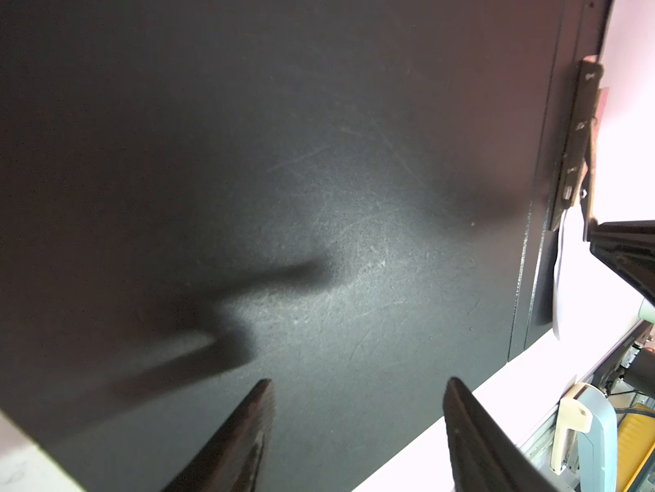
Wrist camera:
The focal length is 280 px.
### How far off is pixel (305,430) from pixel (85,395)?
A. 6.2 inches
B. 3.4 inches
B. 3.4 inches

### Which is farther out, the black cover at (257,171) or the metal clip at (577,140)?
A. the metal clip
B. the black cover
A. the metal clip

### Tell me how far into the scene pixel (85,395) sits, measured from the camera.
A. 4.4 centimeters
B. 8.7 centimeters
B. 8.7 centimeters

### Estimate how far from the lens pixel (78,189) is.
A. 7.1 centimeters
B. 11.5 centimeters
A. 7.1 centimeters

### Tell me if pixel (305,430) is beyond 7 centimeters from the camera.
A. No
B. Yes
B. Yes

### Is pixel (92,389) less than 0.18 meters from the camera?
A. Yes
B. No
A. Yes

